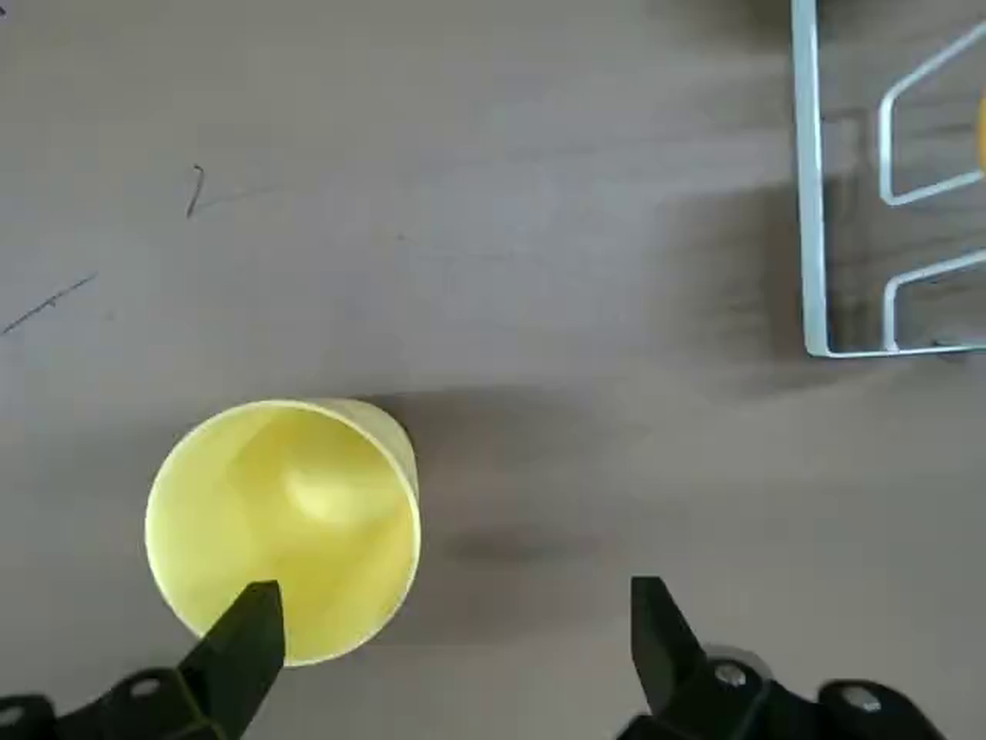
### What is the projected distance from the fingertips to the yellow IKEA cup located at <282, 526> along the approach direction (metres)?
Around 0.066 m forward.

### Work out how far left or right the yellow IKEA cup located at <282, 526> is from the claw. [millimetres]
I'd say 71 mm to the left.

